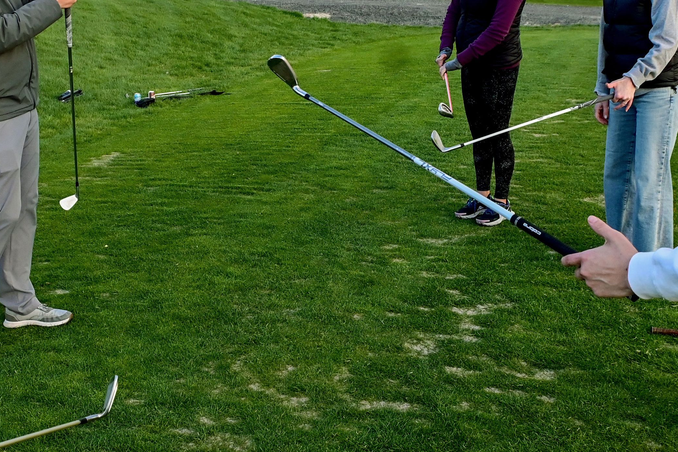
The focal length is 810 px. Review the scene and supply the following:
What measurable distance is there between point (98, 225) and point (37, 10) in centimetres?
304

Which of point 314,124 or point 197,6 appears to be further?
point 197,6

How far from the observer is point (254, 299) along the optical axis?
5474 millimetres

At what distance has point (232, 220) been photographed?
730cm

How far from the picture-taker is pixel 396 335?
16.2ft

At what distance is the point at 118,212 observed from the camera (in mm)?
7652

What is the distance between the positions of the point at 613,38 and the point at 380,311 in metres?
2.40

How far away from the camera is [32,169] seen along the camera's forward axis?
4.96 metres

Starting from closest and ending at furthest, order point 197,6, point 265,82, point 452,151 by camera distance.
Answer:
point 452,151, point 265,82, point 197,6

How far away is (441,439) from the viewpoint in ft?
12.4

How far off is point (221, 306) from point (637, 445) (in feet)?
9.02

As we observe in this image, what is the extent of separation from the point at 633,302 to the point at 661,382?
104 centimetres

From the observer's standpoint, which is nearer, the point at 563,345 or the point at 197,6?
the point at 563,345

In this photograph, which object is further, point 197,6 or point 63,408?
point 197,6

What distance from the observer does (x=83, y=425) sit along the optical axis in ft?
12.8

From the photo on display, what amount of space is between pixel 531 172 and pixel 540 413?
5.21 meters

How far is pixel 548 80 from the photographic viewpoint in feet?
50.1

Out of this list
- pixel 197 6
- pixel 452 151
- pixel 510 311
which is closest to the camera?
pixel 510 311

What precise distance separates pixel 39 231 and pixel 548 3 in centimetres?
4204

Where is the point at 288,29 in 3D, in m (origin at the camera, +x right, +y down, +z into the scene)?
(-1.43, -5.60, 22.92)

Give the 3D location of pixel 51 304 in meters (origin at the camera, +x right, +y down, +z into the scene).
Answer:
(-1.93, 0.52, 5.46)

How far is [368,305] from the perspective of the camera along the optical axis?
211 inches

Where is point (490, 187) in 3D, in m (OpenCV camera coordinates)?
(1.43, -0.36, 7.62)
